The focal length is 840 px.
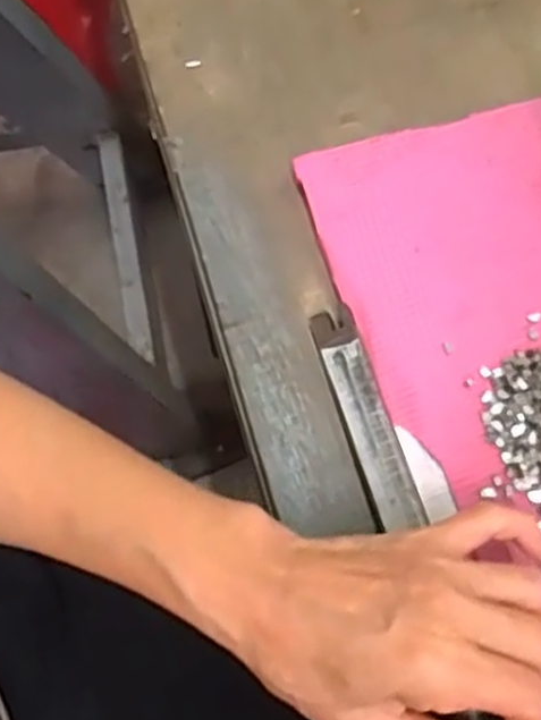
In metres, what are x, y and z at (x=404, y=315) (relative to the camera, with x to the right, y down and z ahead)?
(0.065, -0.021, 0.401)

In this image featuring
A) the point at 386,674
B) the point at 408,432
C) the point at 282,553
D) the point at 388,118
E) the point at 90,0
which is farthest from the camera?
the point at 90,0

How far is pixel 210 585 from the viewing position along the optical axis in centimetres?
32.6

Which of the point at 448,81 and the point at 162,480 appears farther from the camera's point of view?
the point at 448,81

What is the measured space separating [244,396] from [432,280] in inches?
4.22

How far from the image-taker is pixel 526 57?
1.502ft

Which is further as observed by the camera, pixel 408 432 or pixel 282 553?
pixel 408 432

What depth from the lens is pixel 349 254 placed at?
1.343 ft

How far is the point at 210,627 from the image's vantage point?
1.063ft

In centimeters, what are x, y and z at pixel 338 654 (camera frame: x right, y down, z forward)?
(2.5, 10.6, 30.7)

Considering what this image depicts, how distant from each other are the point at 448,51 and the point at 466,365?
0.608 ft

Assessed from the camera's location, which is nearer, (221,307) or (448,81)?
(221,307)

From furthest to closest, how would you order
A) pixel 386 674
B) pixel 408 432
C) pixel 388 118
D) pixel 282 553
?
pixel 388 118, pixel 408 432, pixel 282 553, pixel 386 674

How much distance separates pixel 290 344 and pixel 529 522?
13.6 cm

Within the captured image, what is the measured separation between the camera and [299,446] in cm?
39.7

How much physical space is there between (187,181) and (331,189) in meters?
0.074

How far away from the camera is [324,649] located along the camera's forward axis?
0.309m

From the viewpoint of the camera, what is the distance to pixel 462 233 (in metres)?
0.412

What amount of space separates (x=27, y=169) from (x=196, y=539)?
96.3cm

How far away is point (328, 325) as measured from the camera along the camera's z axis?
15.90 inches

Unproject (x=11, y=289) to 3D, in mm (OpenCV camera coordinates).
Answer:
(-201, -55, 664)

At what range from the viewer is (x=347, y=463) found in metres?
0.393

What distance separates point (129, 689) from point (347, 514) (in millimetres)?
177
